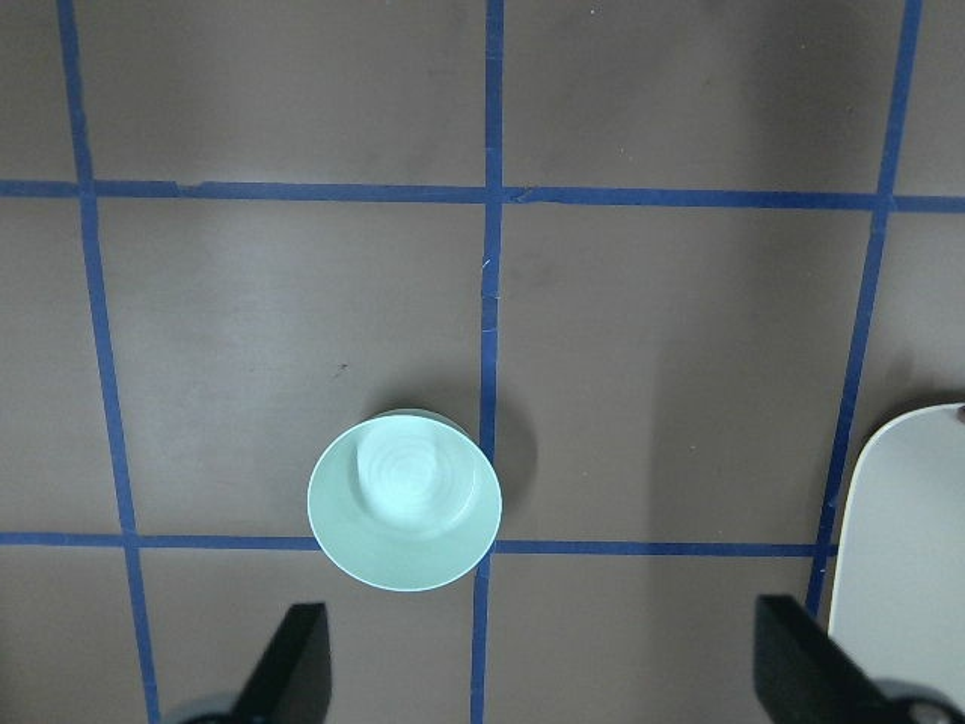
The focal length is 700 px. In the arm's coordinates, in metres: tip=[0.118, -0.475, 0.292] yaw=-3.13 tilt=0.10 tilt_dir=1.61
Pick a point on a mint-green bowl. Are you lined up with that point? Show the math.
Mint-green bowl: at (404, 503)
Where the gripper would land: (503, 356)
Error right in the image ≈ -0.068 m
Error up in the image ≈ -0.100 m
Image right, in the arm's axes = (cos(yaw), sin(yaw)) = (cos(-3.13), sin(-3.13)) = (-1.000, -0.012)
Image up, in the arm's axes = (-sin(yaw), cos(yaw)) = (0.012, -1.000)
Move = error right × image right + error up × image up = -0.068 × (-1.000, -0.012) + (-0.100) × (0.012, -1.000) = (0.067, 0.101) m
Goal = tip + move = (0.118, -0.475) + (0.067, 0.101) = (0.185, -0.374) m
Length of the move = √(0.067² + 0.101²) = 0.121 m
Lined up (within 0.02 m)? 0.121 ≥ 0.02, so no
